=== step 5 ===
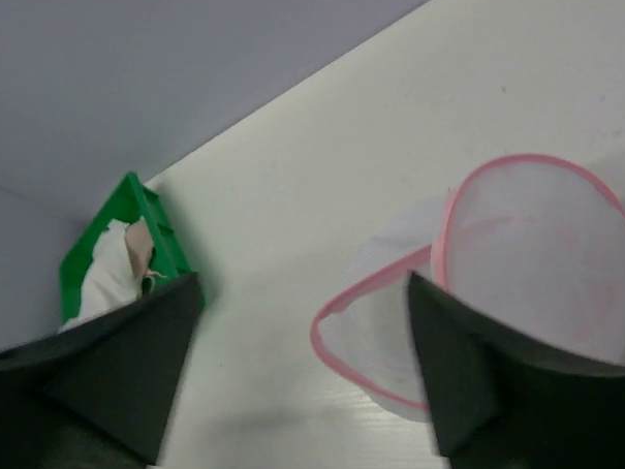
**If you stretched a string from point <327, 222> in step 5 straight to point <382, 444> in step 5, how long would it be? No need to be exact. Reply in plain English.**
My estimate is 0.24 metres.

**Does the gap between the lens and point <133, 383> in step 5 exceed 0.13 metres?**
no

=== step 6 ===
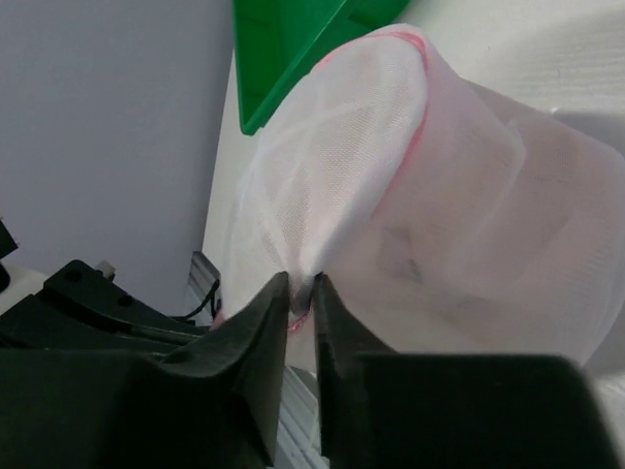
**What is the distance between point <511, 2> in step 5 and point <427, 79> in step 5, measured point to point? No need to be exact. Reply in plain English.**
roughly 0.12 metres

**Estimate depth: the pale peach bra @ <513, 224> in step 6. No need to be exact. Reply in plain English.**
Roughly 0.16 metres.

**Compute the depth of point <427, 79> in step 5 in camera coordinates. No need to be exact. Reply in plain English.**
It's 0.46 metres away.

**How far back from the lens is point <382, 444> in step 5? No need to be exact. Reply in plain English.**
Roughly 0.34 metres.

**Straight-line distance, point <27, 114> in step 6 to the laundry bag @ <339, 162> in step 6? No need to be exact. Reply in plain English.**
About 0.69 metres apart.

